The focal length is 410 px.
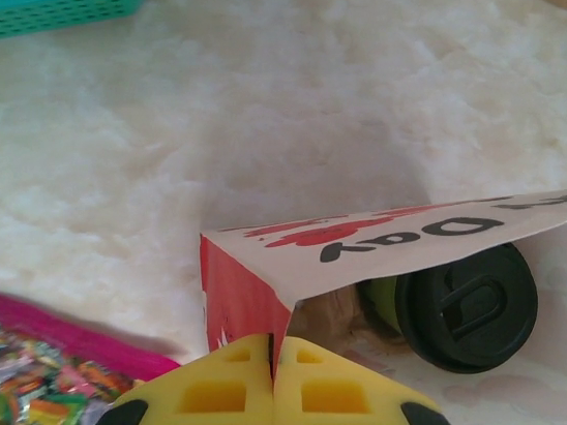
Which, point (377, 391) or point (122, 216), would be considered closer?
point (377, 391)

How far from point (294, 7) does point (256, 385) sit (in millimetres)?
347

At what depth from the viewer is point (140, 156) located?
32.1 cm

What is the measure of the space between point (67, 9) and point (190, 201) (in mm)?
159

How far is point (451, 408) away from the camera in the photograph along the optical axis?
0.659ft

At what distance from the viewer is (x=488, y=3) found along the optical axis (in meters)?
0.388

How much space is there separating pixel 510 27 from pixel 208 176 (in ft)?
1.057

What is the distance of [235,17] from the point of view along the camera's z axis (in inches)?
13.31

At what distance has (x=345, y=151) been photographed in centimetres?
35.6

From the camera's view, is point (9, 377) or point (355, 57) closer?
point (9, 377)

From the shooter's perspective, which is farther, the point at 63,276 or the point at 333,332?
the point at 63,276

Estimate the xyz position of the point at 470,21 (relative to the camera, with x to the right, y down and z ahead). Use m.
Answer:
(0.176, -0.180, 0.383)

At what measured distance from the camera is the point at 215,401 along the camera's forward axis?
73 mm

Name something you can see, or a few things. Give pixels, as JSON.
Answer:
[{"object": "coffee cup", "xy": [449, 307]}]

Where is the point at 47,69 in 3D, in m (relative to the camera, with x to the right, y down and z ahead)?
(-0.184, -0.111, 0.307)

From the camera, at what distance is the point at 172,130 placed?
326 millimetres

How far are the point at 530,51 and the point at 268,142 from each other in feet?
0.903

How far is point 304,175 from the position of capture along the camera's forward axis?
1.142 feet
